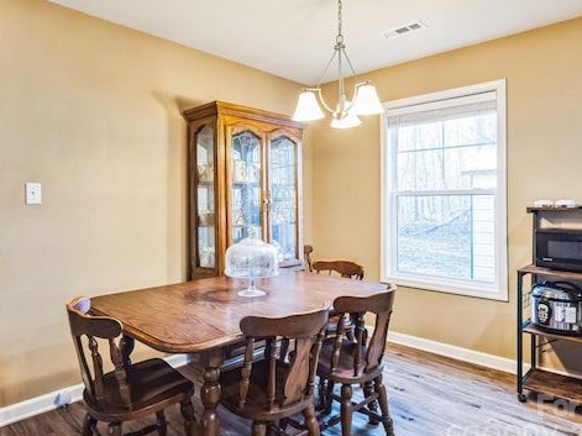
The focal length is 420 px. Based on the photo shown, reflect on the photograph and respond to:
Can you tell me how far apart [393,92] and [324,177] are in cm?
106

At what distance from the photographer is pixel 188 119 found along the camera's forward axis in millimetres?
3193

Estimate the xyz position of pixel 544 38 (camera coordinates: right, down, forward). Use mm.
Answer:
(1774, -1262, 2977)

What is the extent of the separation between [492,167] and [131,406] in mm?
2973

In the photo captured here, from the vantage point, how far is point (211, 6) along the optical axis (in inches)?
102

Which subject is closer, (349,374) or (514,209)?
(349,374)

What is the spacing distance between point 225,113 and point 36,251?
155 centimetres

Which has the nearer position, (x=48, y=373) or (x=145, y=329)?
(x=145, y=329)

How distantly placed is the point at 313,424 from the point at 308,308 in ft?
1.58

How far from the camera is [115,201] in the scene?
2795 mm

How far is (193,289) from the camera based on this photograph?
7.67ft

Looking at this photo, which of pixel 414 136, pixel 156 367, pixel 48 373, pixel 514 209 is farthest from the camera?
pixel 414 136

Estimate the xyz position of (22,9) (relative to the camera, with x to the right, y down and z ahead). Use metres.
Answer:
(-1.59, -1.24, 2.34)

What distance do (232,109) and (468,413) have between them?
8.26 ft

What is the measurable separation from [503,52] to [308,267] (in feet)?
7.90

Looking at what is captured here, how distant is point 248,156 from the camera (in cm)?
331

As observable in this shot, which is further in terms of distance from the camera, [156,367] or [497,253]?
[497,253]

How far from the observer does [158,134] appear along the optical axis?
305 centimetres

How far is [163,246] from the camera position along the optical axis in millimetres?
3094

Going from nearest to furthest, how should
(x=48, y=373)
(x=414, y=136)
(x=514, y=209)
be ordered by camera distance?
(x=48, y=373) → (x=514, y=209) → (x=414, y=136)

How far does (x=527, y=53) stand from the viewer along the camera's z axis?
305 centimetres

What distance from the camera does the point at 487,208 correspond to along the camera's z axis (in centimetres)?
334

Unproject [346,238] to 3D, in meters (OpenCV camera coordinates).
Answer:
(0.54, 0.20, 4.15)
